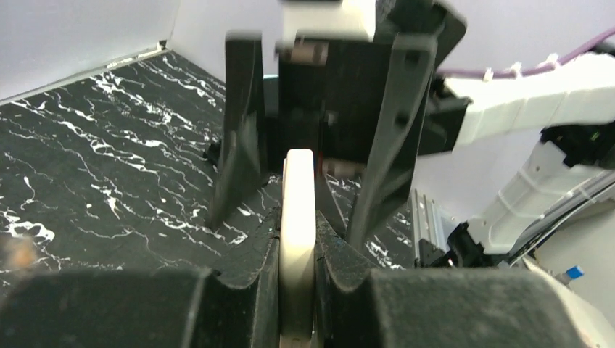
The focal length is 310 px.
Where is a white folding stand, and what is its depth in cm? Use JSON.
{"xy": [297, 231], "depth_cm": 10.3}
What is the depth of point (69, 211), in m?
0.37
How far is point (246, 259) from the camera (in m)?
0.09
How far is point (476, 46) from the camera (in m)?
0.65
